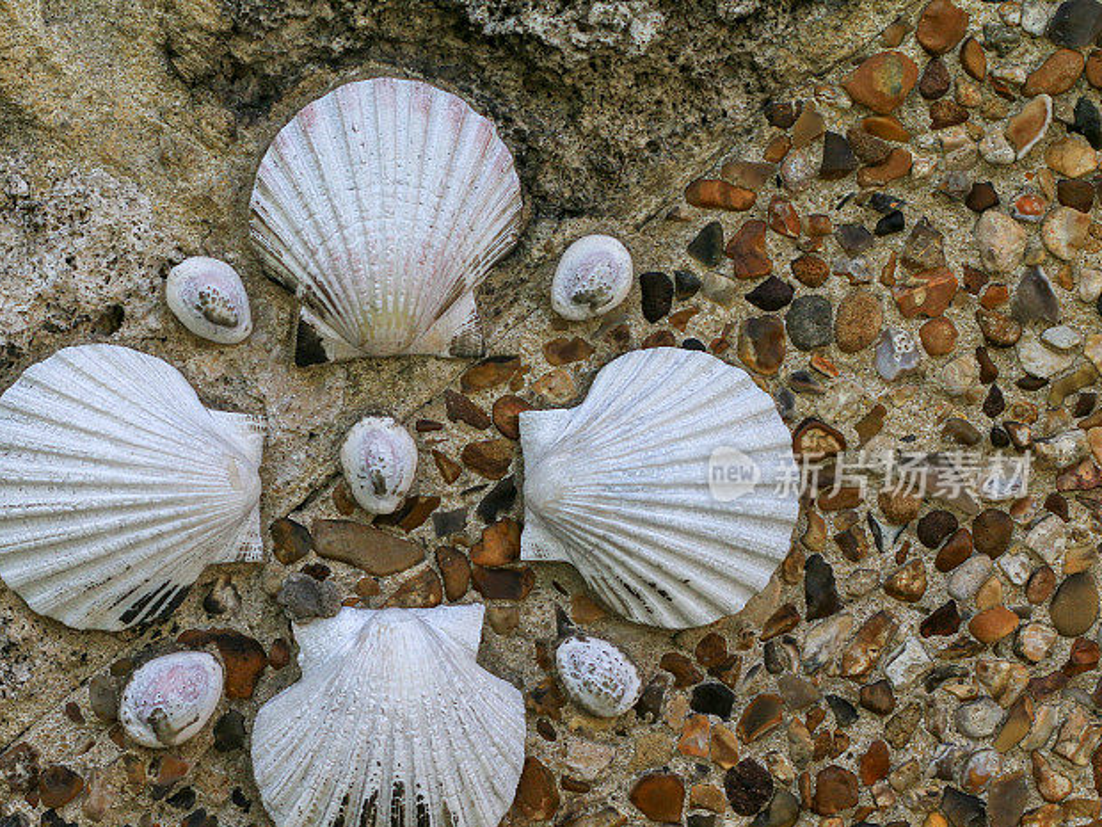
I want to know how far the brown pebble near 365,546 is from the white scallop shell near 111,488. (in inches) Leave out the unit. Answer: 4.3
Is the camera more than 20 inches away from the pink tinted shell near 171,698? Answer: yes
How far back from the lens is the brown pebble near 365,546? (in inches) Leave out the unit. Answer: 29.2
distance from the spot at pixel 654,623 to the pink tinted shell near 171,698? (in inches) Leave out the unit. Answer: 7.9
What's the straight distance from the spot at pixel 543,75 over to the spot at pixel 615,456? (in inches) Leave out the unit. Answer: 6.3
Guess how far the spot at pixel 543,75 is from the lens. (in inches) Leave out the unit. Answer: 28.7
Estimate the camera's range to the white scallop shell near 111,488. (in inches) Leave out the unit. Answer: 28.1
